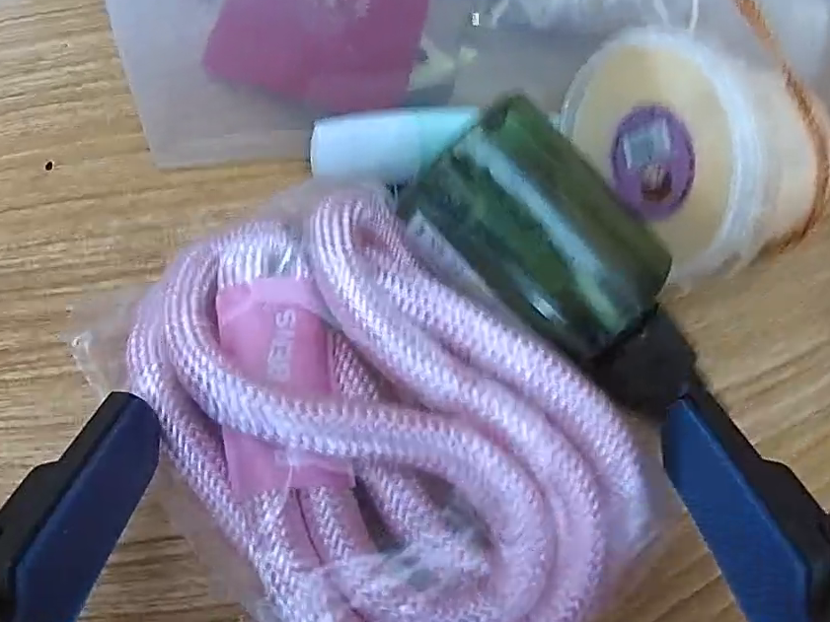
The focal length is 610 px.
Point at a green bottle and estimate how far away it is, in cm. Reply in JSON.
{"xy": [509, 196], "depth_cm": 11.9}
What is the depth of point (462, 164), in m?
0.12
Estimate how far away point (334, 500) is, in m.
0.10
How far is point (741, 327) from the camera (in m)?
0.16
